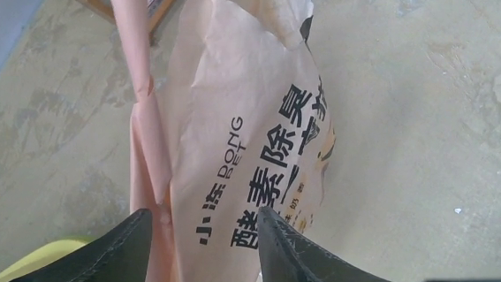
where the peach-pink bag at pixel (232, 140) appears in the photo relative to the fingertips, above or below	above
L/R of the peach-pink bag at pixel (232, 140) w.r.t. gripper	right
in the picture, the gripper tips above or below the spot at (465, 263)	above
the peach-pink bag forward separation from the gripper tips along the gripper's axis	1.6 in
